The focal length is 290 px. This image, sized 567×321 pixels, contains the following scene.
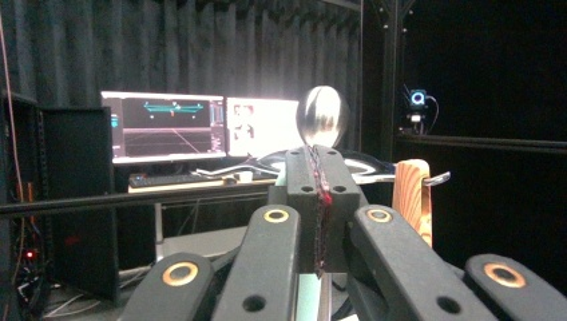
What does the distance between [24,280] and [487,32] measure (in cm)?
230.0

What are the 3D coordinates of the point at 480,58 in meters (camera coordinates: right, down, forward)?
(0.816, -0.425, 1.191)

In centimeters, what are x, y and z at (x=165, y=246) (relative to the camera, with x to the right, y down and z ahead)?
(-63.8, 46.3, 156.1)

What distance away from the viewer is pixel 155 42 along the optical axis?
1.79 m

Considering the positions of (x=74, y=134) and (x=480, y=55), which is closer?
(x=480, y=55)

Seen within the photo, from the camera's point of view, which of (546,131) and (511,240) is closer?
(546,131)

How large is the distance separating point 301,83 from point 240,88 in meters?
0.51

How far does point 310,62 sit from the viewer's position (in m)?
2.29

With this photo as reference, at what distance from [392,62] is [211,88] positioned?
1142 millimetres

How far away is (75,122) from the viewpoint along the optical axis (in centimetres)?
143.0

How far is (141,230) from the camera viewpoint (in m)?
1.85

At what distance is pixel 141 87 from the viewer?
1.78 m

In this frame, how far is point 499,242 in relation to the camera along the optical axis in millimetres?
1168

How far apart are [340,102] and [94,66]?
1.94 m

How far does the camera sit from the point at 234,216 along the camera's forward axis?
201.6cm

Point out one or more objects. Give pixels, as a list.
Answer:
- wooden handle (412, 201)

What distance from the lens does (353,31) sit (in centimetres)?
246.3
